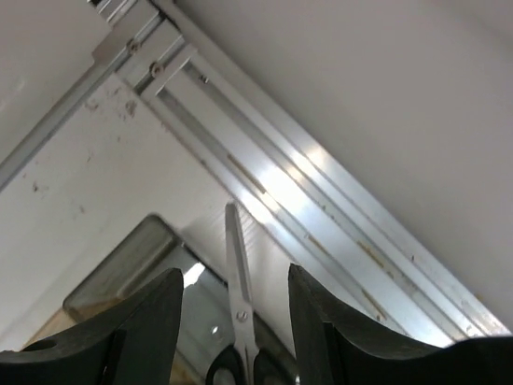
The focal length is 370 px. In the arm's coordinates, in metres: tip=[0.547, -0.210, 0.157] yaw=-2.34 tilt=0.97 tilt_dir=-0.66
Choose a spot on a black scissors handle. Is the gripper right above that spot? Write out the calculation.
Black scissors handle: at (228, 360)
Going straight down, the gripper lands at: (268, 267)
Offset right in the image ≈ -0.024 m
Offset up in the image ≈ -0.060 m
Image right, in the arm's axes = (cos(yaw), sin(yaw)) = (cos(-2.34), sin(-2.34)) = (-0.696, -0.718)
Image up, in the arm's axes = (-sin(yaw), cos(yaw)) = (0.718, -0.696)
Move = offset right × image right + offset up × image up = -0.024 × (-0.696, -0.718) + (-0.060) × (0.718, -0.696) = (-0.026, 0.059) m
Goal = tip + move = (0.547, -0.210) + (-0.026, 0.059) = (0.521, -0.151) m
Distance to move = √((-0.026)² + 0.059²) = 0.064 m
Lined up (within 0.02 m)? 0.064 ≥ 0.02, so no
